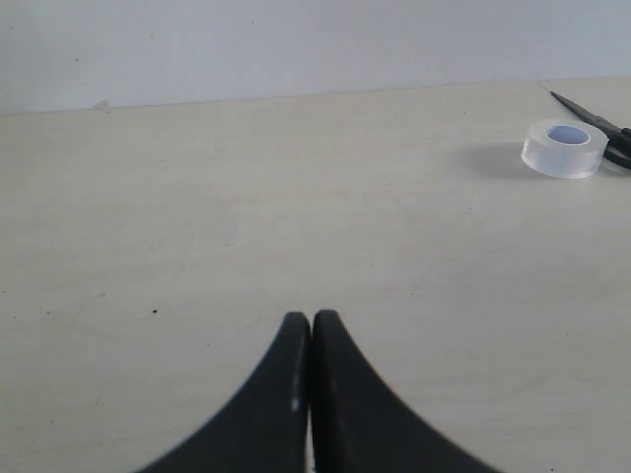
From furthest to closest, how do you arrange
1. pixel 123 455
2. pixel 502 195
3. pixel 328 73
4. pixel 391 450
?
pixel 328 73, pixel 502 195, pixel 123 455, pixel 391 450

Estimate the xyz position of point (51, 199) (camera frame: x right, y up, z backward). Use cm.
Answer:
(-25.9, 1.7, -48.3)

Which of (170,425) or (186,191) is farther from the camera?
(186,191)

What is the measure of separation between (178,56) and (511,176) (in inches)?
16.71

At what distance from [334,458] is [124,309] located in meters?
0.328

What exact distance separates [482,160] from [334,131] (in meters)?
0.173

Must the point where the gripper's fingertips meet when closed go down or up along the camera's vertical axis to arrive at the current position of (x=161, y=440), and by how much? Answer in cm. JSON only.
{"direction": "down", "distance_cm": 9.5}

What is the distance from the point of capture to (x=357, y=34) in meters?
0.617

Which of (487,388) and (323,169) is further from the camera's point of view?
(323,169)

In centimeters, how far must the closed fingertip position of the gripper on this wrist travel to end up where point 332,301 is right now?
24.2

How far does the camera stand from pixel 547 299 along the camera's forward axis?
0.354 metres

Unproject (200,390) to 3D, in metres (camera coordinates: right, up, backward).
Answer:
(-0.070, -0.108, -0.302)

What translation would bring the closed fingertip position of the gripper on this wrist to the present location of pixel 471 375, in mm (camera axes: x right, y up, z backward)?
(99, -67, -185)

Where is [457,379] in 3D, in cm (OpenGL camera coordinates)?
(8.9, -10.1, -30.2)

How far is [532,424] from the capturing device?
0.278 m

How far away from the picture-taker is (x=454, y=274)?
378 millimetres

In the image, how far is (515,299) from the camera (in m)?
0.355

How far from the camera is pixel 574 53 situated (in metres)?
0.650

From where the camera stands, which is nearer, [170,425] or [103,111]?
[170,425]

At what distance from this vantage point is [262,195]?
475 mm

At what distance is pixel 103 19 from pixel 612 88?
0.655 metres

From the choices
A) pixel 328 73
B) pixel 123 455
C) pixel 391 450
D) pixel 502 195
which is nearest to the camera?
pixel 391 450

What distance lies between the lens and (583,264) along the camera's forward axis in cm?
38.3

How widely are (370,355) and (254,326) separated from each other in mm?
83

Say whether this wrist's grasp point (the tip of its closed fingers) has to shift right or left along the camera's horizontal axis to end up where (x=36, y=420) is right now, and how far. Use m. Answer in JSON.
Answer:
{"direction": "left", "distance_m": 0.163}

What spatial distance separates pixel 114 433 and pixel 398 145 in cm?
39.8

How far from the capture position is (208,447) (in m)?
0.064
